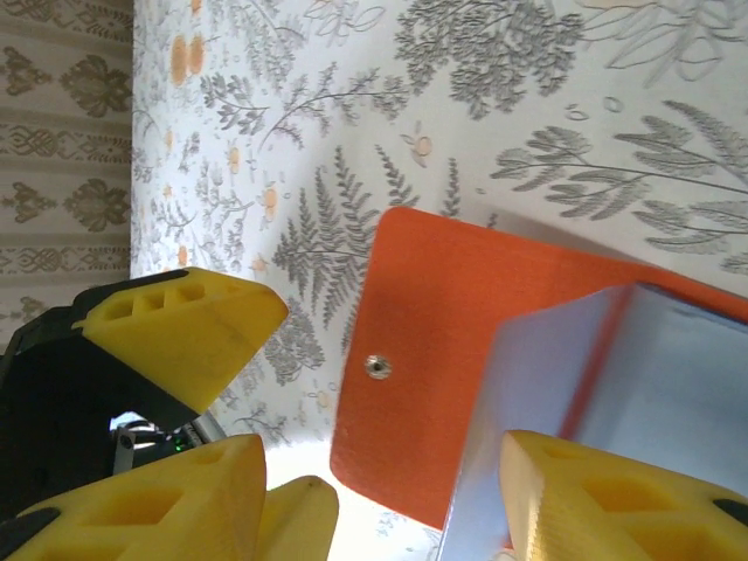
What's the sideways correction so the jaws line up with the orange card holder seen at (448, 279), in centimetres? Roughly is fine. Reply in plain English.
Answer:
The lateral shift required before the jaws line up with the orange card holder is 2 cm right.
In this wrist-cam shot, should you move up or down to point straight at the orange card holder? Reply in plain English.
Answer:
In this camera frame, the fingers aim at the orange card holder once they move up.
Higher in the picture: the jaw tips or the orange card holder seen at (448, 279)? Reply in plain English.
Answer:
In the picture, the orange card holder seen at (448, 279) appears higher than the jaw tips.
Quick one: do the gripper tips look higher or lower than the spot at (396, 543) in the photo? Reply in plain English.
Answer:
The gripper tips are higher in the photo.
